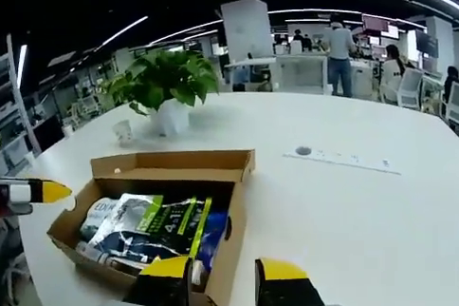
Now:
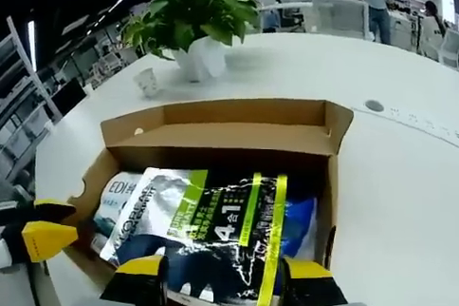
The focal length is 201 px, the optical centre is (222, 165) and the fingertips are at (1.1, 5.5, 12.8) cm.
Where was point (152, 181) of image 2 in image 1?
[126, 202]
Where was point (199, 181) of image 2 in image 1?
[157, 202]
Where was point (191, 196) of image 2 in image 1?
[151, 210]
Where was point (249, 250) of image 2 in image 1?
[184, 237]
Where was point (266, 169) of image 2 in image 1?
[199, 193]
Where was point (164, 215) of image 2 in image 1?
[133, 221]
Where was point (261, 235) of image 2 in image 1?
[191, 229]
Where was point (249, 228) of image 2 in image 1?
[184, 225]
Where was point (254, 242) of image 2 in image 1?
[187, 233]
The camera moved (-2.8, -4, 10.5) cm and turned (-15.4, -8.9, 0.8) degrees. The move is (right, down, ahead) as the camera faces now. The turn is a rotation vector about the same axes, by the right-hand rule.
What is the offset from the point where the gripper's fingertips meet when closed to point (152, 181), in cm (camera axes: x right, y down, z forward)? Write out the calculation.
In image 1: (126, 202)
Lens distortion: too large to triangulate
Depth by eye ≈ 21.2 cm
Right of the camera ≈ -7.8 cm
Down from the camera ≈ 1.7 cm
From the fingertips = (right, down, depth) - fingertips = (-7.8, 1.7, 21.2) - (1.1, 5.5, 12.8) = (-8.9, -3.8, 8.4) cm
Between the fingers? no
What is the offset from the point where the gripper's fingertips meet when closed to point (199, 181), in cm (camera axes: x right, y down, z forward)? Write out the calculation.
In image 1: (157, 202)
Lens distortion: small
Corrected for the turn = (157, 202) rotated by (15.4, 8.9, -0.8) degrees = (191, 148)
Parallax in y = 148 - 181 = -33 px
Pixels from centre = 148 - 165 = -17 px
Depth = (focal length × move down - pixels from centre × move ahead) / parallax = (201 × (-4) - (-17) × 10.5) / (-33) = (-804 - (-178.5)) / (-33) = -625.5 / (-33) = 19.0 cm
Right of the camera = (x - centre x) × depth / focal length = (199 - 222) × 19.0 / 201 = -2.2 cm
Down from the camera = (y - centre y) × depth / focal length = (181 - 165) × 19.0 / 201 = 1.5 cm
From the fingertips = (right, down, depth) - fingertips = (-2.2, 1.5, 19.0) - (1.1, 5.5, 12.8) = (-3.3, -4.0, 6.2) cm
Between the fingers? no
